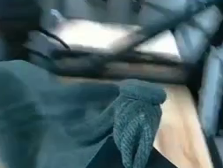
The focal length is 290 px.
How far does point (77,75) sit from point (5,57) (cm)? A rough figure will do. 14
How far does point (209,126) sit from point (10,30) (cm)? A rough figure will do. 41
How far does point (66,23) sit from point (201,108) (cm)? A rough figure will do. 35
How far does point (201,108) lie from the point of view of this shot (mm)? 562
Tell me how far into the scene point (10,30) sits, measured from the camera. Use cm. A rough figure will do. 49
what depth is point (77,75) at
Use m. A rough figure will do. 0.58
